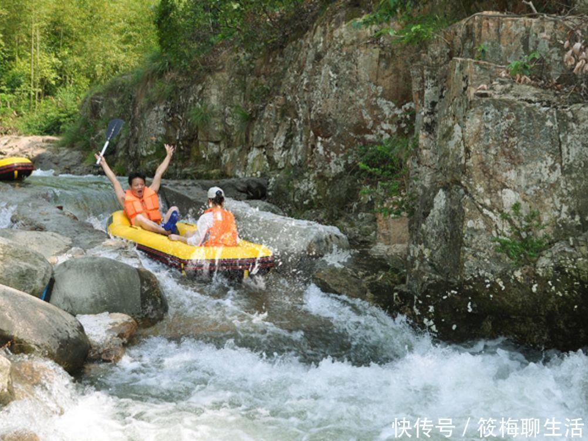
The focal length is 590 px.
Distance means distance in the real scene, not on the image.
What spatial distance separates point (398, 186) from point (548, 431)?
10.9ft

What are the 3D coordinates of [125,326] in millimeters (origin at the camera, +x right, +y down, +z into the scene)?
(-1284, 808, 4469)

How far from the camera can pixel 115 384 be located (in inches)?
151

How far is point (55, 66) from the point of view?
21.5m

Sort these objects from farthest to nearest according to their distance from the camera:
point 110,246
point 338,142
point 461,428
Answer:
1. point 338,142
2. point 110,246
3. point 461,428

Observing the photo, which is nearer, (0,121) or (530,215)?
(530,215)

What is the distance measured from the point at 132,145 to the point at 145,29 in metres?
9.68

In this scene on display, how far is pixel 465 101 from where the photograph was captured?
4.40m

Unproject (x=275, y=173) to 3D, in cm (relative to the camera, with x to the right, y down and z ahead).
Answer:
(-28, -73, 905)

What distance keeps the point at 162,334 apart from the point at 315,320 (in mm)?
1315

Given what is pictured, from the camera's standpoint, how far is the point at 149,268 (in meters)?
6.19

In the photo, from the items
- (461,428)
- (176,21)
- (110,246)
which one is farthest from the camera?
(176,21)

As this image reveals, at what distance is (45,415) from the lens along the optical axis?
326cm

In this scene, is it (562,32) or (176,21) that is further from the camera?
(176,21)

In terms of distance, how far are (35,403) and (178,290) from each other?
242 centimetres

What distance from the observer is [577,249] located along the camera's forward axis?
4.10 metres

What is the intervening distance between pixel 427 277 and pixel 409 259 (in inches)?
12.4

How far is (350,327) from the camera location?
494cm

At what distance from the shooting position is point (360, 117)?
24.9 feet

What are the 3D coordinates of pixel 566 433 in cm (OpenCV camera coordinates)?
(154, 120, 330)

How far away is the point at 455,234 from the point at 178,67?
9221 mm

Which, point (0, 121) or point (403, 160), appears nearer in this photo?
point (403, 160)

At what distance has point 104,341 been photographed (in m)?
4.22
